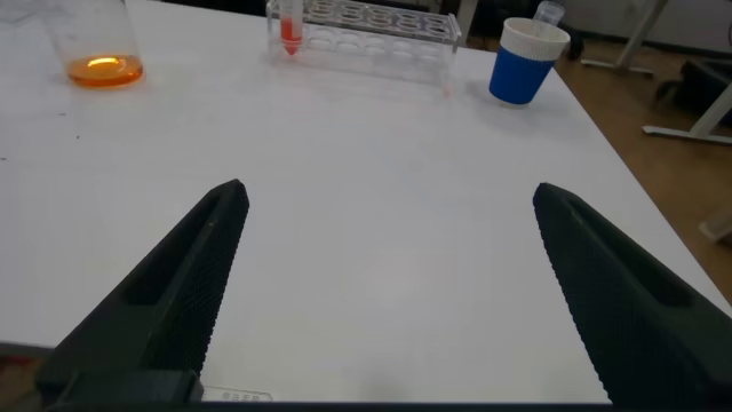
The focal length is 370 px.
What distance is point <315, 295> from the camera at, in centimeters? Round it. Format: JSON
Answer: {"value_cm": 26}
Taking 30 centimetres as the threshold, is point <174, 108> beyond it from the camera? Format: JSON
Answer: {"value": true}
Is point <119, 63> more distant from the camera than 30 centimetres? Format: JSON
Answer: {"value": true}
How far does point <192, 118> lie from the point of view of this shot, in centimeters? Round it. Format: JSON
Answer: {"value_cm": 39}
Ranking point <625, 55> and point <455, 382> by distance from the camera, which comes out farther? Format: JSON
Answer: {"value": "point <625, 55>"}
How far does point <296, 271> lie from the point of view of this shot, in centimeters? Round it. Format: JSON
Answer: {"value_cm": 27}
